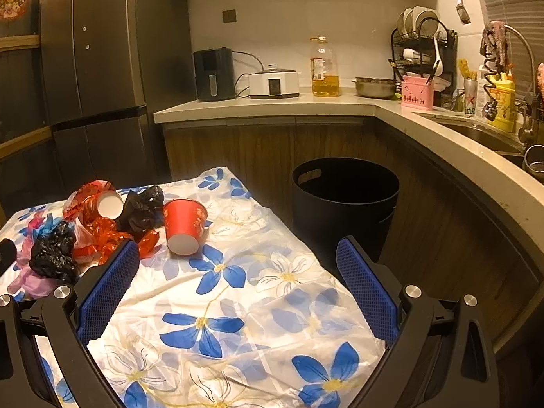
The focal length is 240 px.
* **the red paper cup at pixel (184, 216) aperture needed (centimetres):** 6.1
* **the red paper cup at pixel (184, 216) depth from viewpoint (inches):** 14.8
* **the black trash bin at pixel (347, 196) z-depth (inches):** 21.4
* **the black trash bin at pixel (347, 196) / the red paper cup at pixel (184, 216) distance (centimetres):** 39.1
